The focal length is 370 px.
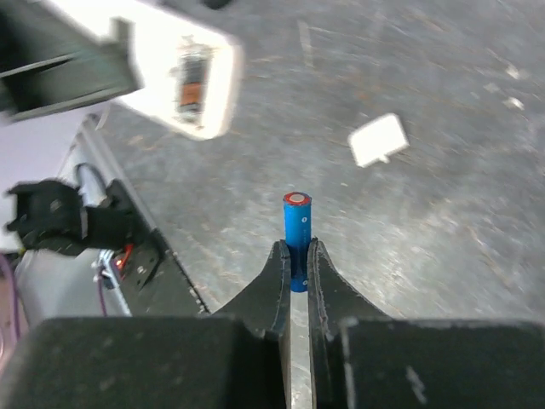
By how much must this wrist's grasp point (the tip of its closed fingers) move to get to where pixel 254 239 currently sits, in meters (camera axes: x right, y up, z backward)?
(-0.031, -0.021, -0.266)

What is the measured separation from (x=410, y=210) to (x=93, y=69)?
246mm

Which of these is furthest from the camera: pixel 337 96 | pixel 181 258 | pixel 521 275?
pixel 181 258

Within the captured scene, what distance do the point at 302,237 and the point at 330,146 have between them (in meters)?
0.246

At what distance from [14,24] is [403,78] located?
28.3 centimetres

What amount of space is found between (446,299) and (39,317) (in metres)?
0.758

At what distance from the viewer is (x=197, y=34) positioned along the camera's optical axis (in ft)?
0.577

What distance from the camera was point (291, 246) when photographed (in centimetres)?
13.3

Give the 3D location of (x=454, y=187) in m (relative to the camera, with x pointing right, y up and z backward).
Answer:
(0.146, 0.014, -0.283)

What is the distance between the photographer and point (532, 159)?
249 mm

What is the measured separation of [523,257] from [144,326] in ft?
0.930

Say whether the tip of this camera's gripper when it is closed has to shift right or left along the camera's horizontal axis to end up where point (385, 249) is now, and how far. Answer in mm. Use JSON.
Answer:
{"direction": "right", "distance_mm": 87}

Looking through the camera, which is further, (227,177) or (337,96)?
(227,177)

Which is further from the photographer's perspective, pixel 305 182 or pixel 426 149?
pixel 305 182

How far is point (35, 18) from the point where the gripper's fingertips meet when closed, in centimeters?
17.8

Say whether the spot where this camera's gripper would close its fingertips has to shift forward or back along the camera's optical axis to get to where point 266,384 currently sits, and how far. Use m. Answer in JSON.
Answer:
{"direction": "back", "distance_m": 0.093}

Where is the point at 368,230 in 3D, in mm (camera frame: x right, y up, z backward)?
(87, -23, -326)

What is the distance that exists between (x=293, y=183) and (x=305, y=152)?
36 millimetres

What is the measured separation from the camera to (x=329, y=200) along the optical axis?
358mm

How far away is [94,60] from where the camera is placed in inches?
7.74

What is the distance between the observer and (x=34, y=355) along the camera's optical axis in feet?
0.112

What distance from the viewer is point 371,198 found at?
32.9cm

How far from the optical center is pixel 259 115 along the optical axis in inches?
17.37

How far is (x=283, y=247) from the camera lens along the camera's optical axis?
13.2cm

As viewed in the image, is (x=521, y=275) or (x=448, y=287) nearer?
(x=521, y=275)

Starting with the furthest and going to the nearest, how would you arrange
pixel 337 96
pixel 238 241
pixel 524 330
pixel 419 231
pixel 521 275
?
pixel 238 241 > pixel 337 96 > pixel 419 231 > pixel 521 275 > pixel 524 330

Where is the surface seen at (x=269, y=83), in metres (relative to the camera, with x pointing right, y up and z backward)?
(-0.002, 0.144, -0.440)
